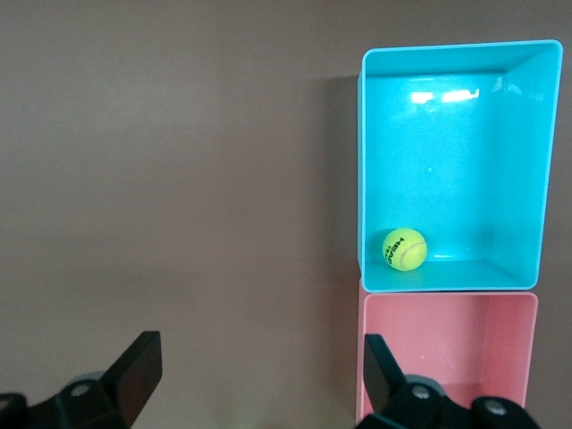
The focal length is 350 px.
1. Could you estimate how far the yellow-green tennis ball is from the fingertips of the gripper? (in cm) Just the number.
40.5
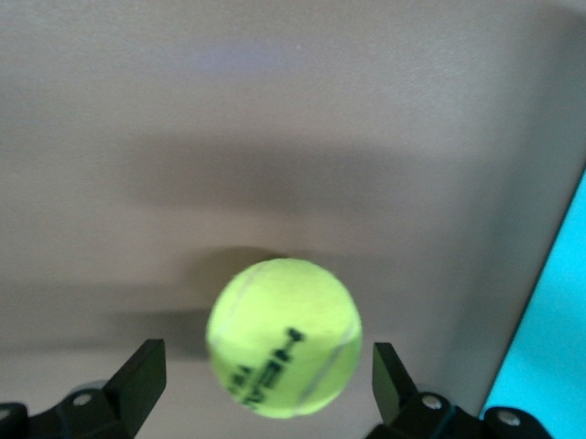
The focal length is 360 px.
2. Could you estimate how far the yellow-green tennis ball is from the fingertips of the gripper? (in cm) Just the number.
3.1
